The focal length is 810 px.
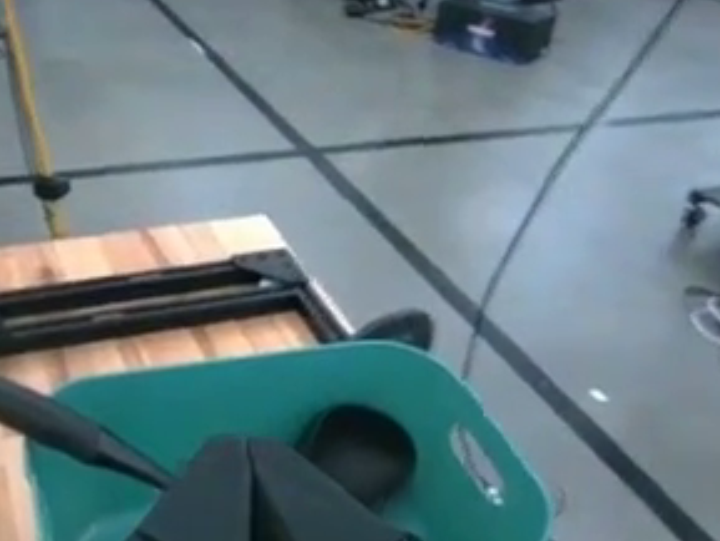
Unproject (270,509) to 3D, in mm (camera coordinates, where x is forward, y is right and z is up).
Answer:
(82, -9, -25)

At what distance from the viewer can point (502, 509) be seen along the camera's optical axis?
0.491 m

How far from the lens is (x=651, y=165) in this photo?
11.585ft

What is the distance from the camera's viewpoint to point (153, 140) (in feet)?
10.471

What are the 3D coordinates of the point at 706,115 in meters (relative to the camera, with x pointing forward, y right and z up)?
(4.069, 1.487, 0.672)

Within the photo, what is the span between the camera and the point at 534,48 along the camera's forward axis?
4486mm

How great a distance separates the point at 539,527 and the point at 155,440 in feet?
0.767

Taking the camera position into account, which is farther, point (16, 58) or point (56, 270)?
point (16, 58)

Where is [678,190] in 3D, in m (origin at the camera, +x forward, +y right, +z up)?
(3.346, 1.140, 0.283)

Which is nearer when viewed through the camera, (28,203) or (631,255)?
(28,203)

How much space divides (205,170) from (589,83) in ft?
7.114

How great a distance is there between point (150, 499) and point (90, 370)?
0.166m

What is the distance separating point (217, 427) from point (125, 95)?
3.316 metres

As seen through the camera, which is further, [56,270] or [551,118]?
[551,118]

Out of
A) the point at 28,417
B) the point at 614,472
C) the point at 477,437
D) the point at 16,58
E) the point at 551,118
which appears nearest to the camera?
the point at 28,417

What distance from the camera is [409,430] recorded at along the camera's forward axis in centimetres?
56.4

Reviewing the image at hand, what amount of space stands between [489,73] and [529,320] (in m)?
2.166

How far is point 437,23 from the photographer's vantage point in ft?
15.411

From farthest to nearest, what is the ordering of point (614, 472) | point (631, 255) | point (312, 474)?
point (631, 255) → point (614, 472) → point (312, 474)

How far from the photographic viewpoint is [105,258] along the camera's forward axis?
31.74 inches

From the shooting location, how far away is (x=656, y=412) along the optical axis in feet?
7.102

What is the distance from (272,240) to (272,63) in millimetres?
3408

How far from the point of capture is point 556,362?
2.292 meters
